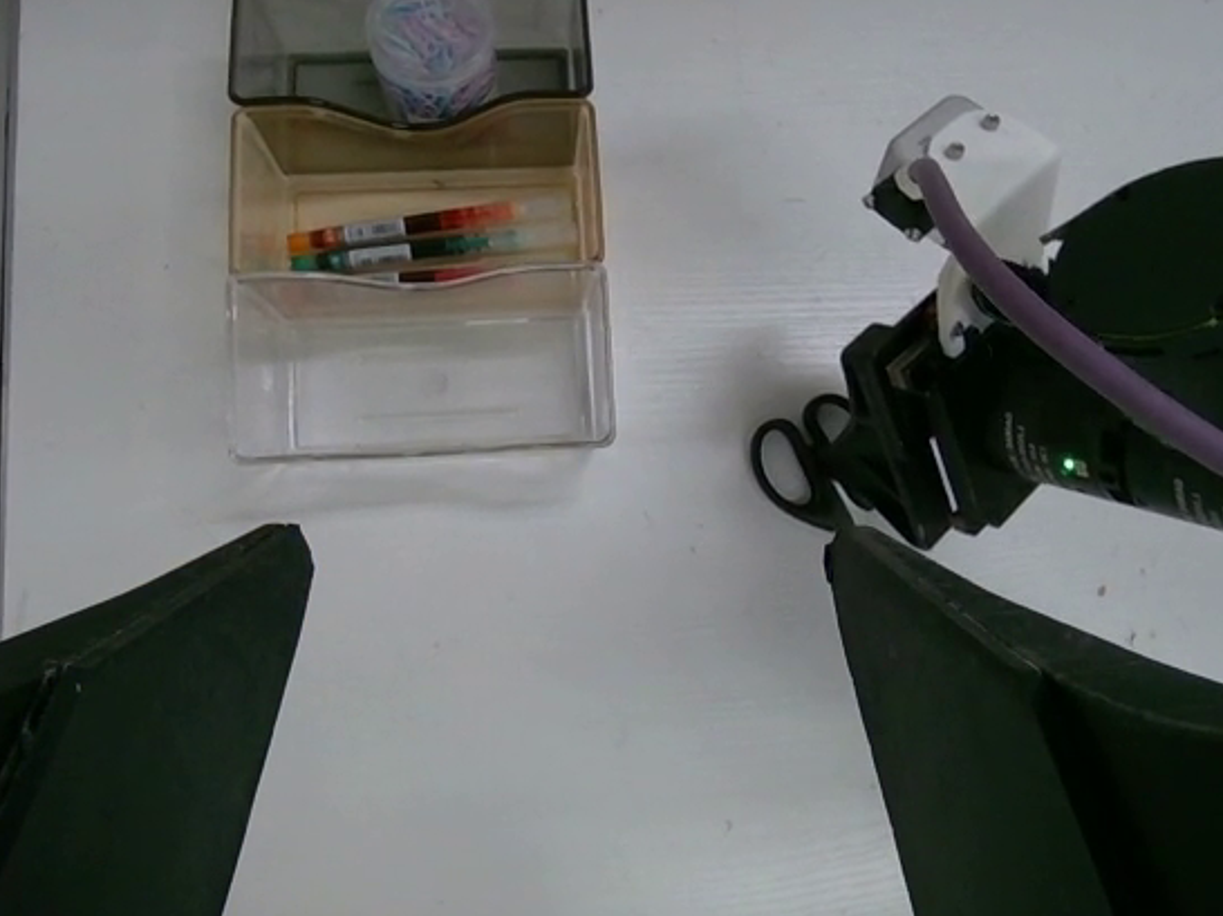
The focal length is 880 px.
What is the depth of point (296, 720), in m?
0.405
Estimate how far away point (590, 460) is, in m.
0.434
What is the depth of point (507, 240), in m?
0.445
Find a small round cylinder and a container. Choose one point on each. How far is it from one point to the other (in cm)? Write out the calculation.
Small round cylinder: pixel (431, 45), depth ≈ 41.3 cm
Container: pixel (417, 417), depth ≈ 43.2 cm
Difference across the image ≈ 17.6 cm
Depth difference = 43.2 - 41.3 = 1.9 cm
Straight-line distance = √(difference across the image² + depth difference²) = √(17.6² + 1.9²) = 17.7 cm
